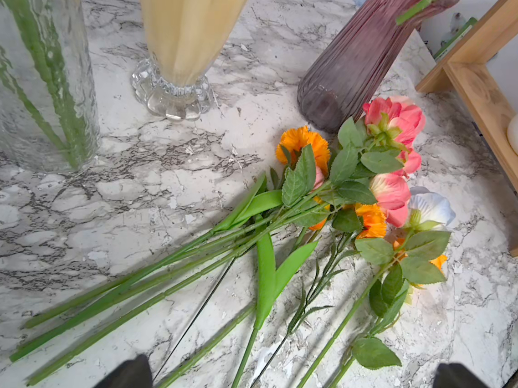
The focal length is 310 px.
[request] how far between the long green rose stem at pixel (361, 300) and the pink bloom at pixel (388, 186)
A: 13.1 cm
B: 33.2 cm
C: 20.9 cm
[reply] A: 13.1 cm
[request] how long is the thing, the pink bloom at pixel (388, 186)
A: 4.4 cm
B: 3.1 cm
C: 8.7 cm
D: 6.2 cm
[reply] D: 6.2 cm
[request] how far away is the long green rose stem at pixel (361, 300) from the camera in this shot
A: 12.5 cm
B: 21.3 cm
C: 36.2 cm
[reply] C: 36.2 cm
